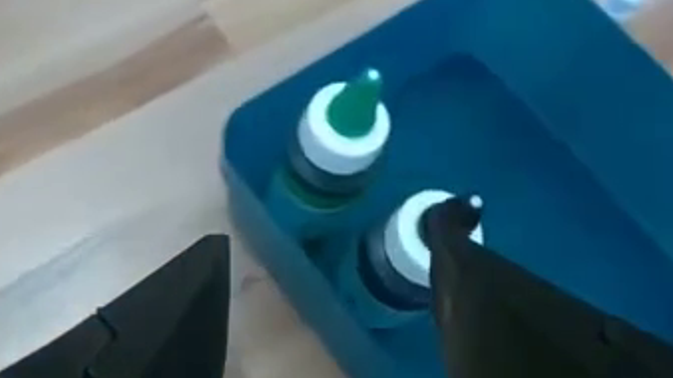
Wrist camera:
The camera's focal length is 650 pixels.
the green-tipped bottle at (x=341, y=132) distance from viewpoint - 20.2 cm.
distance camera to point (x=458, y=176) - 32.6 cm.
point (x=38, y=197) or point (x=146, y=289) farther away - Point (x=38, y=197).
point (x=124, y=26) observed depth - 31.0 cm.
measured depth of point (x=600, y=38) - 30.2 cm.
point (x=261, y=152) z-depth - 24.3 cm.
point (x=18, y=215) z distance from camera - 26.4 cm.
